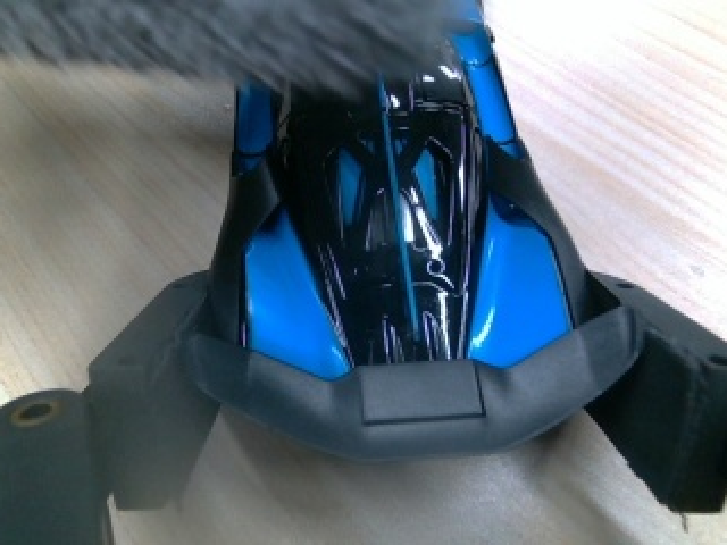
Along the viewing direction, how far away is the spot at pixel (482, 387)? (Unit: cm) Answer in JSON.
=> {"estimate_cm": 6.2}
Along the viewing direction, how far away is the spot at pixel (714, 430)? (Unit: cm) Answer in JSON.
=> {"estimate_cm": 6.4}
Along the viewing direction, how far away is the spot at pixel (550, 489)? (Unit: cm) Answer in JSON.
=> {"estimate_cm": 9.4}
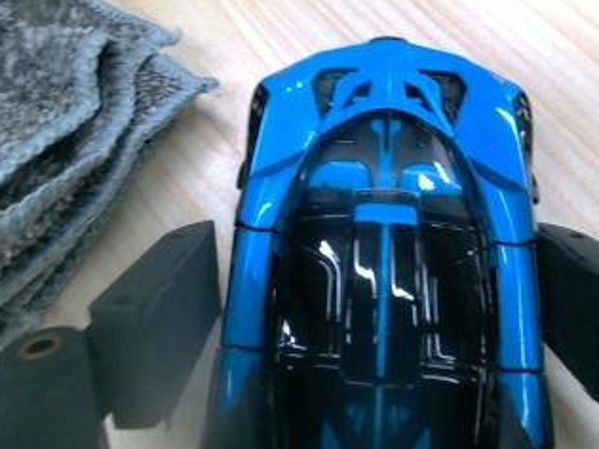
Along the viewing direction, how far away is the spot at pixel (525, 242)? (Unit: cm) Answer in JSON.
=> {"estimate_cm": 7.1}
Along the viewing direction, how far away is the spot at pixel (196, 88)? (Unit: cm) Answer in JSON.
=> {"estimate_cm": 12.2}
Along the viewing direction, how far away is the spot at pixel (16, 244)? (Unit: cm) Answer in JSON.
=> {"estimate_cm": 10.4}
